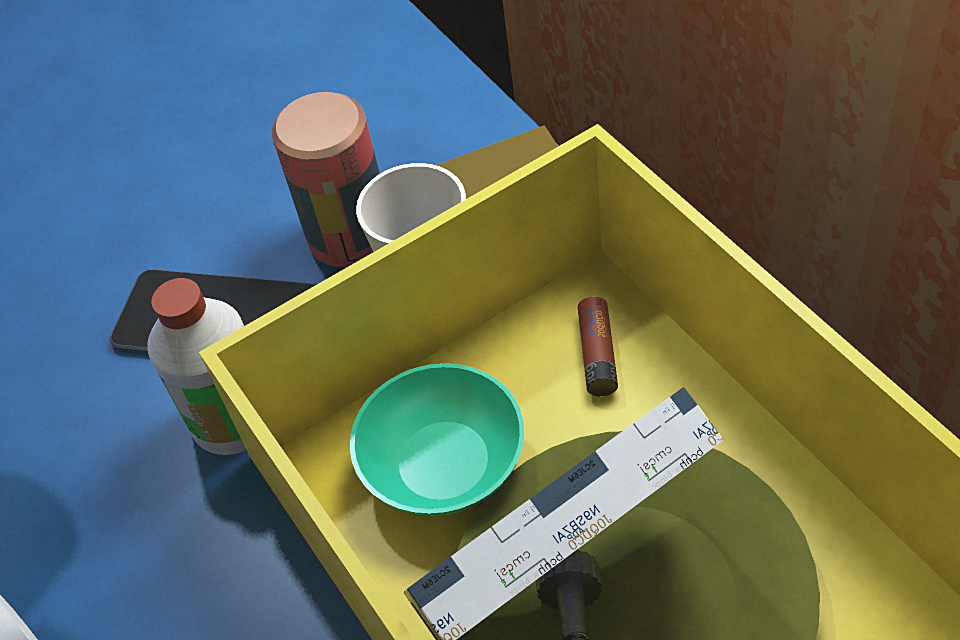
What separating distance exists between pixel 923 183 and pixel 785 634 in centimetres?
54.1

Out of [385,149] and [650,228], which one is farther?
[385,149]

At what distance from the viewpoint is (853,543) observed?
758 millimetres

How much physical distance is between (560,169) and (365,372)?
0.19 metres

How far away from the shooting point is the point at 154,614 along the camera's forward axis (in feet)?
2.58

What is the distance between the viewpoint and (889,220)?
118.0 cm

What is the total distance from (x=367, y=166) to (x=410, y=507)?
0.25 m

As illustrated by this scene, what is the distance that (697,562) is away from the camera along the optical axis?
0.76 metres

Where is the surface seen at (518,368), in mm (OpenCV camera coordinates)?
(26, 33, 865)

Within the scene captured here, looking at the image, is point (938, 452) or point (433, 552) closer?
point (938, 452)

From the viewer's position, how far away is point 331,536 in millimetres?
668

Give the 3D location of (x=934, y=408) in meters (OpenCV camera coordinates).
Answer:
(0.461, 0.090, 1.275)

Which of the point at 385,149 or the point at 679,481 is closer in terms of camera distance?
the point at 679,481

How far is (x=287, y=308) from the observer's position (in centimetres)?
76.8

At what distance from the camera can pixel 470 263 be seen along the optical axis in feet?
2.75

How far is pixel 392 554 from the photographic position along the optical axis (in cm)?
78.9

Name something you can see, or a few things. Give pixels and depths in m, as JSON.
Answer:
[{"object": "bottle", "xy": [184, 362], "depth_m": 0.777}, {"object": "can", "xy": [327, 172], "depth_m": 0.859}]

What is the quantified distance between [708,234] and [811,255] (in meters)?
0.61
